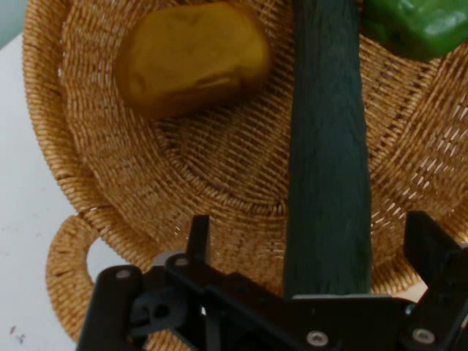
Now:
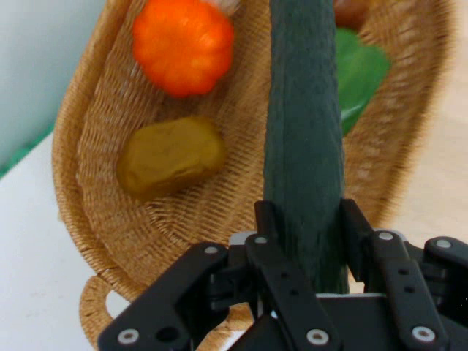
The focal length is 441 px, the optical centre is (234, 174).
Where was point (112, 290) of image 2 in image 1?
[98, 239]
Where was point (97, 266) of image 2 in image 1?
[80, 202]
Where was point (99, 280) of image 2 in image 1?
[80, 223]
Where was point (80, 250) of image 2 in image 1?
[57, 177]
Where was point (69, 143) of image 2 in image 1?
[49, 21]
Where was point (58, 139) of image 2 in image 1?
[34, 10]
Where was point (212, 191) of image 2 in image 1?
[246, 117]
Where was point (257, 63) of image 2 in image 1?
out of view
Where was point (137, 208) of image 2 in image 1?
[142, 129]
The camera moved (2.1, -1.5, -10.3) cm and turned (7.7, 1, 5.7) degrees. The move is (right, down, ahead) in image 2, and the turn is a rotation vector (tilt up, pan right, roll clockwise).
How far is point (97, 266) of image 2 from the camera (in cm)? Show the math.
In image 1: (80, 202)
Lens distortion: small
Without the rotation = (80, 202) rotated by (-7.7, -1, -5.7) degrees = (75, 279)
Disparity in x = 75 - 97 = -22 px
Pixels from centre = 75 - 234 = -159 px
Depth = (focal length * move right - pixels from centre * move ahead) / disparity = (441 * 2.1 - (-159) * (-10.3)) / (-22) = (926.1 - 1637.7) / (-22) = -711.6 / (-22) = 32.3 cm
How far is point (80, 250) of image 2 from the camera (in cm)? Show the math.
In image 1: (57, 177)
Lens distortion: small
Without the rotation = (57, 177) rotated by (-7.7, -1, -5.7) degrees = (50, 255)
Disparity in x = 50 - 80 = -30 px
Pixels from centre = 50 - 234 = -184 px
Depth = (focal length * move right - pixels from centre * move ahead) / disparity = (441 * 2.1 - (-184) * (-10.3)) / (-30) = (926.1 - 1895.2) / (-30) = -969.1 / (-30) = 32.3 cm
